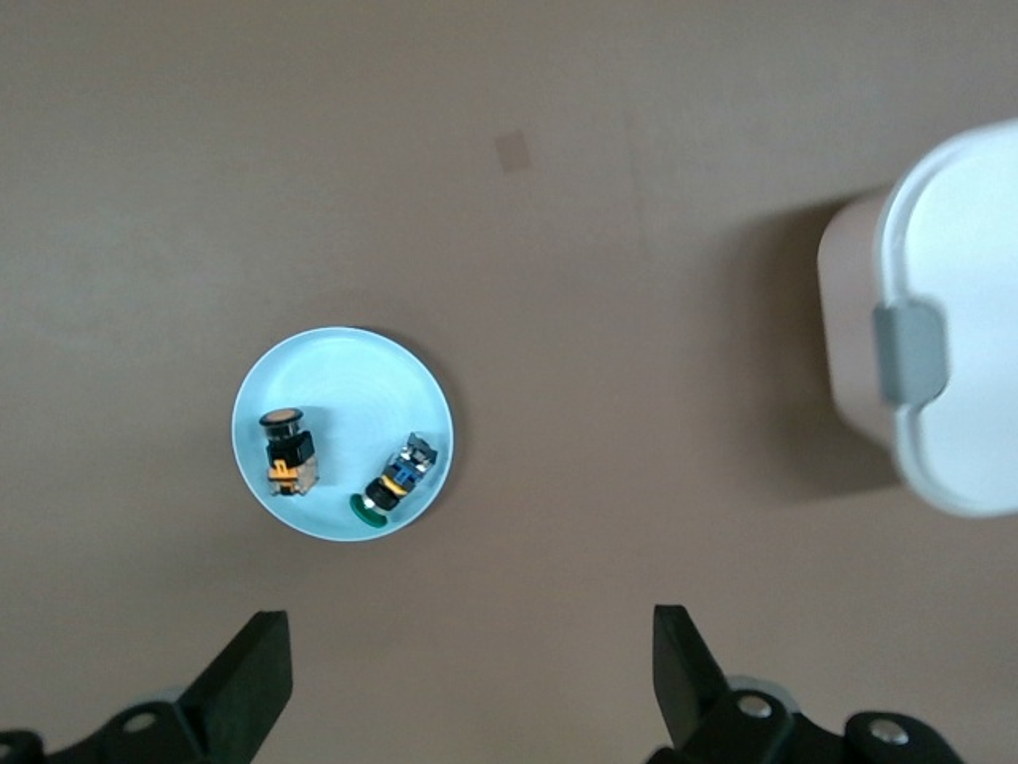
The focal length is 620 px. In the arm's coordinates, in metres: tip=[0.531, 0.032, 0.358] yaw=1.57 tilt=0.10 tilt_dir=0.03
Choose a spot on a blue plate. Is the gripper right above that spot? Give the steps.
Blue plate: pixel (361, 390)
Going straight down, the gripper lands at: (500, 381)
Gap right in the image ≈ -0.118 m
Gap up in the image ≈ -0.005 m
Image right, in the arm's axes = (cos(yaw), sin(yaw)) = (cos(1.57), sin(1.57)) = (0.001, 1.000)
Image up, in the arm's axes = (-sin(yaw), cos(yaw)) = (-1.000, 0.001)
Move = gap right · image right + gap up · image up = -0.118 · (0.001, 1.000) + (-0.005) · (-1.000, 0.001) = (0.005, -0.118) m
Target = tip + move = (0.531, 0.032) + (0.005, -0.118) = (0.536, -0.086) m
Length of the move = √(0.005² + (-0.118)²) = 0.118 m
Lined up (within 0.02 m)? 0.118 ≥ 0.02, so no
